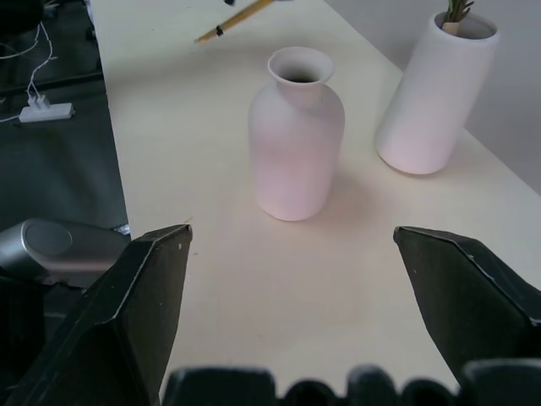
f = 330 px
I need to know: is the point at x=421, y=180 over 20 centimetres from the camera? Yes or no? yes
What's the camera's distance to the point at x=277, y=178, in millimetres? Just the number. 271
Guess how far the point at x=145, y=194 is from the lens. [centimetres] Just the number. 32.8
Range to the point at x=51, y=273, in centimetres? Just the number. 40.8
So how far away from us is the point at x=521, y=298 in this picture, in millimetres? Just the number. 60
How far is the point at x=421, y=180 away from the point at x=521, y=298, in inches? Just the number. 12.5
